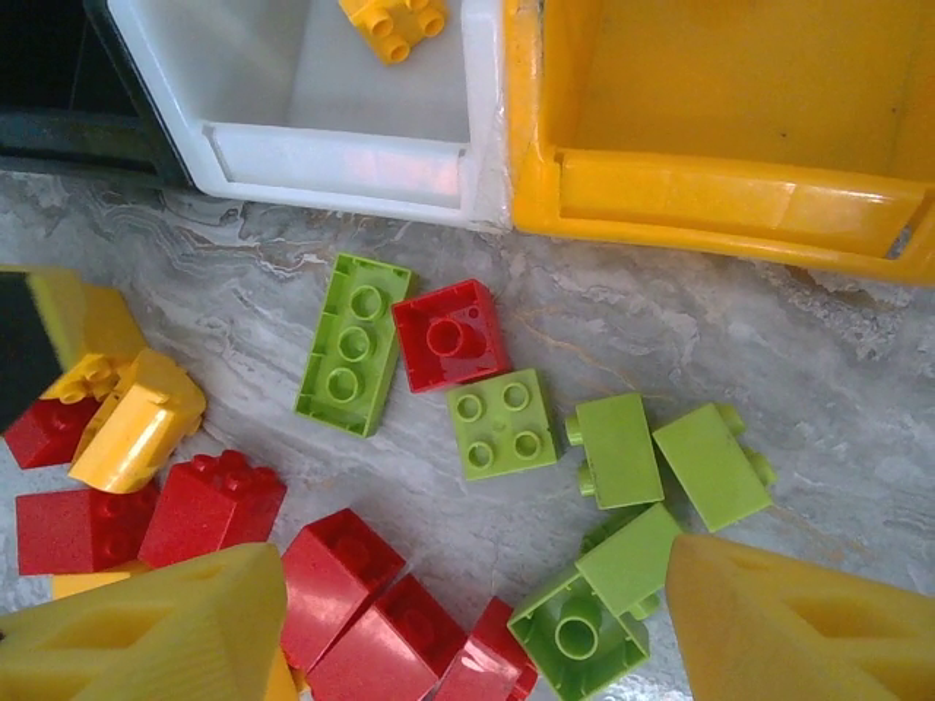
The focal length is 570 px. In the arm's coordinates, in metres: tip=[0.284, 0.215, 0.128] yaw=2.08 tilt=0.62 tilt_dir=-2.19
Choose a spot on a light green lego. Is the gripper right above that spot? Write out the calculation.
Light green lego: at (618, 473)
Spot straight below the gripper: (566, 483)
Gap right in the image ~ 0.019 m
Gap up in the image ~ 0.008 m
Image right, in the arm's axes = (cos(yaw), sin(yaw)) = (cos(2.08), sin(2.08)) = (-0.487, 0.873)
Image up, in the arm's axes = (-sin(yaw), cos(yaw)) = (-0.873, -0.487)
Move = gap right * image right + gap up * image up = 0.019 * (-0.487, 0.873) + 0.008 * (-0.873, -0.487) = (-0.016, 0.013) m
Goal = tip + move = (0.284, 0.215) + (-0.016, 0.013) = (0.268, 0.228) m
Length of the move = sqrt((-0.016)**2 + 0.013**2) = 0.021 m
Lined up (within 0.02 m)? 0.021 >= 0.02, so no
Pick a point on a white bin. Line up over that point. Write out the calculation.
White bin: at (281, 108)
Spot straight below the gripper: (566, 483)
Gap right in the image ~ -0.108 m
Gap up in the image ~ 0.151 m
Image right, in the arm's axes = (cos(yaw), sin(yaw)) = (cos(2.08), sin(2.08)) = (-0.487, 0.873)
Image up, in the arm's axes = (-sin(yaw), cos(yaw)) = (-0.873, -0.487)
Move = gap right * image right + gap up * image up = -0.108 * (-0.487, 0.873) + 0.151 * (-0.873, -0.487) = (-0.079, -0.168) m
Goal = tip + move = (0.284, 0.215) + (-0.079, -0.168) = (0.205, 0.047) m
Length of the move = sqrt((-0.079)**2 + (-0.168)**2) = 0.186 m
Lined up already (within 0.02 m)? 0.186 >= 0.02, so no
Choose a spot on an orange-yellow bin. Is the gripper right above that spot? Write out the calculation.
Orange-yellow bin: at (764, 130)
Spot straight below the gripper: (566, 483)
Gap right in the image ~ 0.069 m
Gap up in the image ~ 0.116 m
Image right, in the arm's axes = (cos(yaw), sin(yaw)) = (cos(2.08), sin(2.08)) = (-0.487, 0.873)
Image up, in the arm's axes = (-sin(yaw), cos(yaw)) = (-0.873, -0.487)
Move = gap right * image right + gap up * image up = 0.069 * (-0.487, 0.873) + 0.116 * (-0.873, -0.487) = (-0.135, 0.004) m
Goal = tip + move = (0.284, 0.215) + (-0.135, 0.004) = (0.149, 0.219) m
Length of the move = sqrt((-0.135)**2 + 0.004**2) = 0.135 m
Lined up (within 0.02 m)? 0.135 >= 0.02, so no
